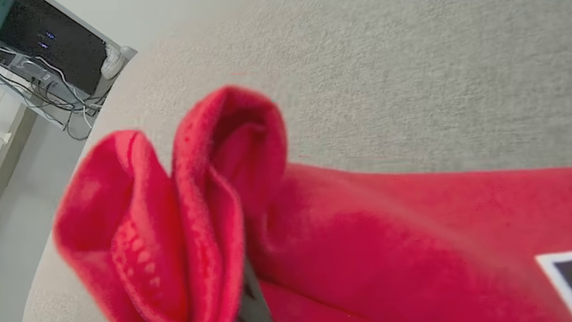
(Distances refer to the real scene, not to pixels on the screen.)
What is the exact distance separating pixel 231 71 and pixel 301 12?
79 mm

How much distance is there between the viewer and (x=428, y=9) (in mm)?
272

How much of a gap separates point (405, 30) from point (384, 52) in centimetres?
1.7

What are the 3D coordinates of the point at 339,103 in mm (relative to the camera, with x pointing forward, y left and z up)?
(275, -31, 35)

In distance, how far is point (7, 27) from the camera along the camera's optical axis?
1155 millimetres

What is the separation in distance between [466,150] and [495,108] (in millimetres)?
23

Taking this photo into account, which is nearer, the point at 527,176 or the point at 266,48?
the point at 527,176

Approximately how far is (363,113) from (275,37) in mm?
148

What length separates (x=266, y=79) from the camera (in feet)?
1.127

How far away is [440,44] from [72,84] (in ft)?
4.590

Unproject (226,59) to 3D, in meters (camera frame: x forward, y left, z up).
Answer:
(0.412, 0.058, 0.099)

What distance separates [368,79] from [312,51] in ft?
0.224

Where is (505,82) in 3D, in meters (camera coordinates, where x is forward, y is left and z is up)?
(0.217, -0.097, 0.035)

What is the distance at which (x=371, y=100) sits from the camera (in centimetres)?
26.1

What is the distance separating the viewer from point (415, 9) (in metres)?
0.279

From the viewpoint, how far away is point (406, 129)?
235mm

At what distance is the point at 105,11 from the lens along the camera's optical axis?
878 millimetres

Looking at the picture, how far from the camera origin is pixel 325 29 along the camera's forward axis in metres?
0.329

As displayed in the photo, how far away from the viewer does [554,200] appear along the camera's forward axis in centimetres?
17.4
